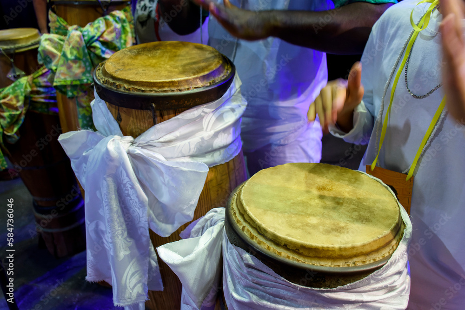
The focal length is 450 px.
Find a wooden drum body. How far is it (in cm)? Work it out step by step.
Pixel: (315, 223)
Endpoints: (226, 212), (401, 234)
Size in pixels = sqrt((401 - 226)**2 + (234 - 212)**2) = 176 px
True size ~ 31.0 cm
Distance from the camera = focal length * true size / size in pixels = 450 * 31.0 / 176 = 79.3 cm
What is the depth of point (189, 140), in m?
1.043
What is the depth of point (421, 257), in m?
0.955
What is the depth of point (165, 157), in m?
1.045
